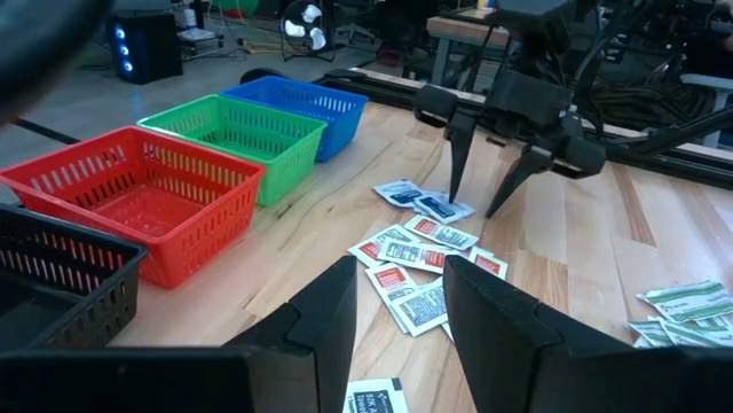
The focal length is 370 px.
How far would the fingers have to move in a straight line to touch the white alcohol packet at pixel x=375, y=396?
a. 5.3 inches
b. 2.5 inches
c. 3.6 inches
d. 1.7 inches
a
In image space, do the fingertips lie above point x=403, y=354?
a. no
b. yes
b
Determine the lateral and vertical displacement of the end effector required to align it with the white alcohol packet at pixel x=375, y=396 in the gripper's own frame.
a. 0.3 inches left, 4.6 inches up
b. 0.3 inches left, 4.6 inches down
b
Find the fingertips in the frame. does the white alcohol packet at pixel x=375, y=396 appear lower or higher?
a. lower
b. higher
a
